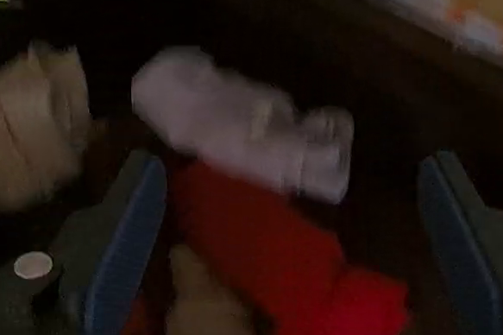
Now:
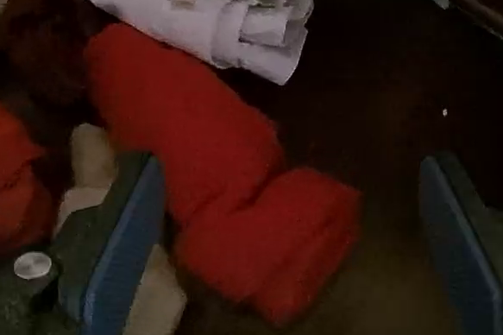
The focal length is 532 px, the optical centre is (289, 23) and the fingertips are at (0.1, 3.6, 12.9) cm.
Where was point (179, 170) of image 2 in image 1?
[266, 280]
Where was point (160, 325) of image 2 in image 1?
out of view
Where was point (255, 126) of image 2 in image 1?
[323, 241]
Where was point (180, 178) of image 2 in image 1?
[267, 285]
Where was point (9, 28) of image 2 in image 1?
[90, 165]
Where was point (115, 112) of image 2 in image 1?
[202, 236]
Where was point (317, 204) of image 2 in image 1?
[374, 296]
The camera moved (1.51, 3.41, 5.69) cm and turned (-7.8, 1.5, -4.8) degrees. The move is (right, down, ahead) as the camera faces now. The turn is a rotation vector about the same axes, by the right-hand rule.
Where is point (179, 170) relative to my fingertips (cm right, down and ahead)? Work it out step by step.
In image 1: (266, 280)
Lens distortion: noticeable, but triangulation still works here
With the camera's turn undone = (266, 280) rotated by (7.8, -1.5, 4.8) degrees = (236, 193)
Shift in x = 236 - 179 = 57 px
Pixels from centre = 236 - 289 = -53 px
Depth = (focal length * move right - pixels from centre * move ahead) / shift = (532 * 1.51 - (-53) * 5.69) / 57 = (803.32 - (-301.57)) / 57 = 1104.89 / 57 = 19.4 cm
Right of the camera ~ -4.2 cm
Down from the camera ~ 5.6 cm
From the fingertips = (right, down, depth) - fingertips = (-4.2, 5.6, 19.4) - (0.1, 3.6, 12.9) = (-4.3, 2.0, 6.5) cm
Is that point where the fingertips would close? no
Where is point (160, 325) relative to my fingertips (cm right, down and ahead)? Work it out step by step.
In image 1: out of view, so can't triangulate
Estimated depth ~ 17.2 cm
Right of the camera ~ -4.8 cm
Down from the camera ~ 11.3 cm
From the fingertips = (right, down, depth) - fingertips = (-4.8, 11.3, 17.2) - (0.1, 3.6, 12.9) = (-4.9, 7.7, 4.3) cm
Is that point where the fingertips would close? no
